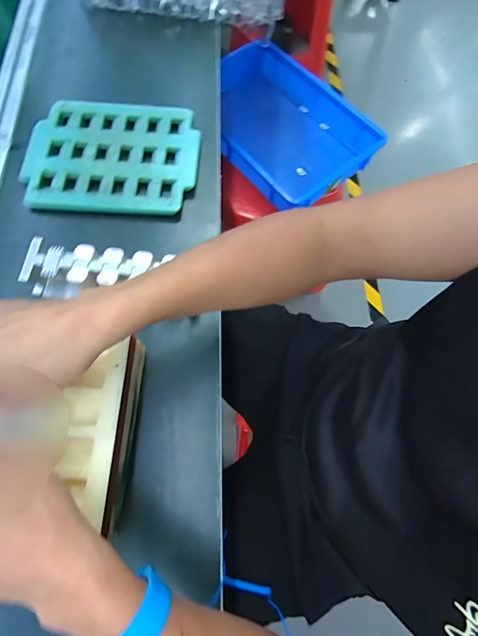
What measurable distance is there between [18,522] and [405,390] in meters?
0.300

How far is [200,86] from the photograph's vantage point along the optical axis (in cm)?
64.3

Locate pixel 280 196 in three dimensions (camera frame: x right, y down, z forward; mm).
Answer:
(85, -252, 718)

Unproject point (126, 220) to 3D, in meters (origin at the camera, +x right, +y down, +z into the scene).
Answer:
(-0.151, -0.130, 0.466)

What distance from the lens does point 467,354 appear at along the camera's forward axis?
0.789 feet

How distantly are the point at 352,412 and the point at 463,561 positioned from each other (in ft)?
0.503

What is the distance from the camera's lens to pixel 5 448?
0.752 feet

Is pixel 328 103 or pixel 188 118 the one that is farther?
pixel 328 103

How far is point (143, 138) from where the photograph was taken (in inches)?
19.22

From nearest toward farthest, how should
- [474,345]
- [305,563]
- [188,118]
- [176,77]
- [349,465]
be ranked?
1. [474,345]
2. [349,465]
3. [305,563]
4. [188,118]
5. [176,77]

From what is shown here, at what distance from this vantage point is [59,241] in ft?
1.532

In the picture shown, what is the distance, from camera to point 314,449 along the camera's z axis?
0.412 meters

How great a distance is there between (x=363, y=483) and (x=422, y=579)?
81mm

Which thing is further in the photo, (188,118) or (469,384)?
(188,118)

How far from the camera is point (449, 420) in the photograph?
0.247 metres

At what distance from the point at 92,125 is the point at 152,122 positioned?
0.276 feet

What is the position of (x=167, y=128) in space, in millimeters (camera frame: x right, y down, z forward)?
(-102, -272, 498)

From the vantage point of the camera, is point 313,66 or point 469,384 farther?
point 313,66

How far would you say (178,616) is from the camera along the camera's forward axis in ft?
0.752

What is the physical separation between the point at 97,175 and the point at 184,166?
118 millimetres

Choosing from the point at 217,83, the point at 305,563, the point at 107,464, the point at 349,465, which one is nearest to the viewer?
the point at 107,464

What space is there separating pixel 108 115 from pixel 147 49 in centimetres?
24.8

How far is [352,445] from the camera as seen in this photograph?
1.123 feet
